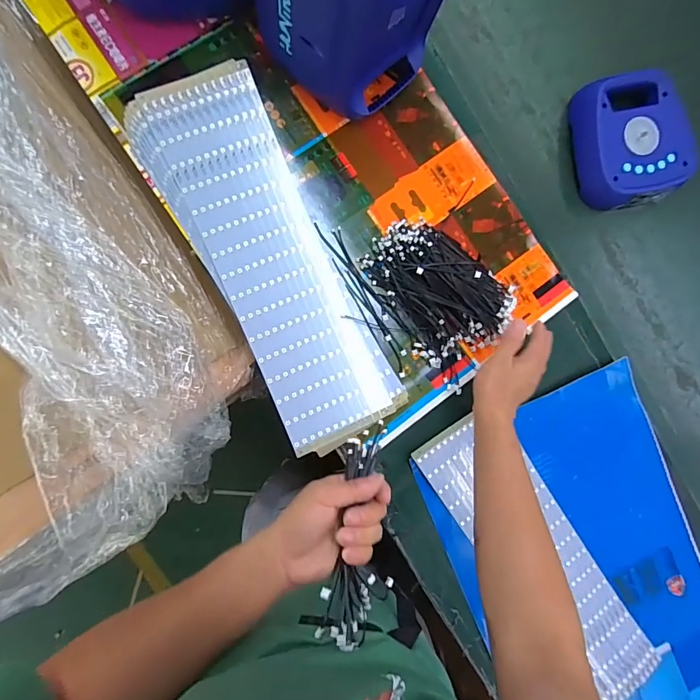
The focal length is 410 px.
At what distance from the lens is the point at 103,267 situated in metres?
0.52

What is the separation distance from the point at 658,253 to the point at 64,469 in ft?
2.91

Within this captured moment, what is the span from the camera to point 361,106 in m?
0.49

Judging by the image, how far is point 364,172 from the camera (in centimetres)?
53.0

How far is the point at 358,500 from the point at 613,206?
51.9cm

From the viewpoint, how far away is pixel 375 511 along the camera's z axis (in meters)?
0.37

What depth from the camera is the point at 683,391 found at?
60.3cm

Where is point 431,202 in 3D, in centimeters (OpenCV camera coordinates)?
(10.9, -19.7, 54.0)

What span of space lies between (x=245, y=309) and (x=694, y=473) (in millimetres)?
675

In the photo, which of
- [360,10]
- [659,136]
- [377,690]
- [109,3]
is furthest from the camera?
[659,136]

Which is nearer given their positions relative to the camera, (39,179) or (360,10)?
(360,10)

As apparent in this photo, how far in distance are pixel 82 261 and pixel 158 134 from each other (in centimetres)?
18.6

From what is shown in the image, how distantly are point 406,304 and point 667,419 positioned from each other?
17.29 inches

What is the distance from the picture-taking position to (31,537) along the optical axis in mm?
586

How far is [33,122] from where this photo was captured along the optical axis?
527 mm

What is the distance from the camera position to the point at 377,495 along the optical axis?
369 millimetres

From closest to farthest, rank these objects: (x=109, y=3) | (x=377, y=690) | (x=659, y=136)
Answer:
(x=377, y=690)
(x=109, y=3)
(x=659, y=136)

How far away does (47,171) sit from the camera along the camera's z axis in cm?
50.7

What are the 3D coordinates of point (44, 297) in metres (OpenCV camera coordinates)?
(-0.407, -0.070, 0.549)

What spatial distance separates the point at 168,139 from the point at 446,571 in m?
0.64

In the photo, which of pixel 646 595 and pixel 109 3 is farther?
pixel 646 595

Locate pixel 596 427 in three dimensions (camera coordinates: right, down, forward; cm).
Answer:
(34.5, 10.9, 56.4)

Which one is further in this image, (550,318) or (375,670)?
(550,318)
